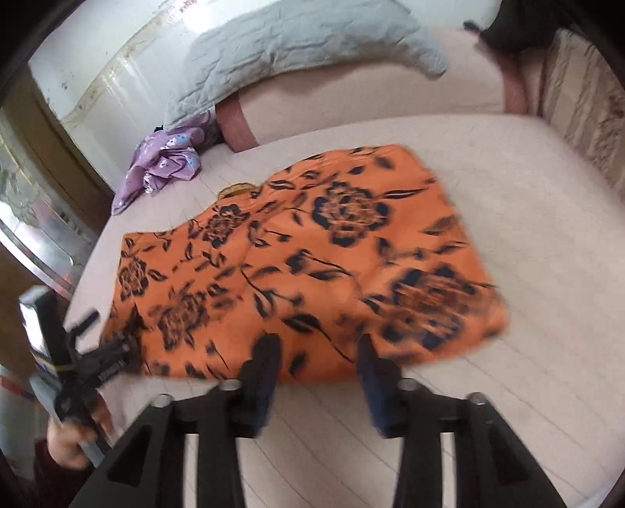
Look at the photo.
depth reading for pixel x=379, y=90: 14.9 inches
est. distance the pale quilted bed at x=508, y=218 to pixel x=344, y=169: 7.9 inches
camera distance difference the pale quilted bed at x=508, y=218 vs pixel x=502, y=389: 3.0 inches
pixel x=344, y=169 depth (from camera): 9.6 inches
